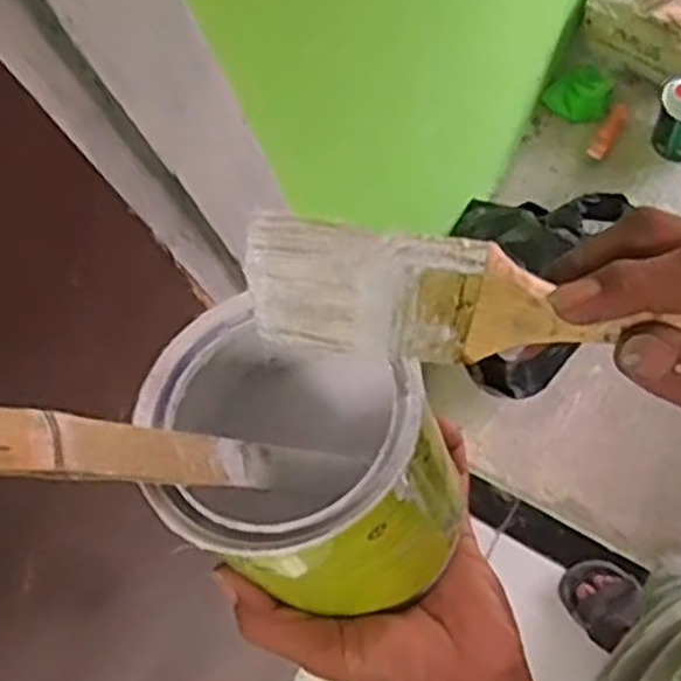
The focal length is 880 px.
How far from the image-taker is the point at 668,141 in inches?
62.64

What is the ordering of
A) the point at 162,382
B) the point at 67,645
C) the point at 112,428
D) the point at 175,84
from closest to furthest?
the point at 112,428
the point at 162,382
the point at 175,84
the point at 67,645

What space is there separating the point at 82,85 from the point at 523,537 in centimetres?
114.5

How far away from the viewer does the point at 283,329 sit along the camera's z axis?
30.0 cm

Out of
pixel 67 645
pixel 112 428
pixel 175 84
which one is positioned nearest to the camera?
pixel 112 428

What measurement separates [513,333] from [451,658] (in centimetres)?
15.7

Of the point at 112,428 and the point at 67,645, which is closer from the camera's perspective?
the point at 112,428

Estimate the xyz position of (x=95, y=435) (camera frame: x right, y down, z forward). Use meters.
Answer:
(-0.078, 0.031, 0.305)

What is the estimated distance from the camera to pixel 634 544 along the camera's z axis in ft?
4.71

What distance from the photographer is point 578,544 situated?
1.41 metres

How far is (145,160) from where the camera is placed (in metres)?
0.53

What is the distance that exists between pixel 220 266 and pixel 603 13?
1246mm

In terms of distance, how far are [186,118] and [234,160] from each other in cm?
6.9

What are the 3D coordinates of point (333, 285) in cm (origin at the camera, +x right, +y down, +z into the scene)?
(-0.1, -1.7, 27.2)

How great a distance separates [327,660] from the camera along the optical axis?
37.2 cm

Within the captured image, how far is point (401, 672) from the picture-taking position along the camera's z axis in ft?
1.20

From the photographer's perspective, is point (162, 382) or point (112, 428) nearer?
point (112, 428)

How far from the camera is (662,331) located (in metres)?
0.27

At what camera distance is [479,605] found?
0.37m

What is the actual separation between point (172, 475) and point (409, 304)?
0.345 feet

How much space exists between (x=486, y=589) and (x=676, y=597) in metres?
0.26

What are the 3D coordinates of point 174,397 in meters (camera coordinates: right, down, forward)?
(-0.060, 0.022, 0.343)
